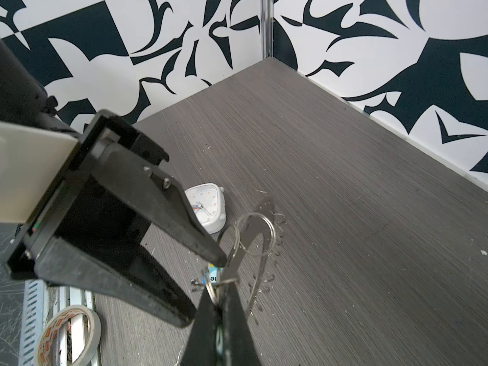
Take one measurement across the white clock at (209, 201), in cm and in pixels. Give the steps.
Physical size ≈ 9.7 cm
Edges: (201, 184), (221, 228)
Apparent size = √((221 - 201)² + (228 - 184)²) = 48 px
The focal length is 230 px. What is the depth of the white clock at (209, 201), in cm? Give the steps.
Depth = focal length · physical size / apparent size = 230 · 9.7 / 48 = 46.5 cm
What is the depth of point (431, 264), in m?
0.354
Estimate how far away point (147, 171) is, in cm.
12.3
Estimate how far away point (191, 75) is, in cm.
80.2
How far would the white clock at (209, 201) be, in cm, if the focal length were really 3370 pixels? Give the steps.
Depth = focal length · physical size / apparent size = 3370 · 9.7 / 48 = 681.0 cm
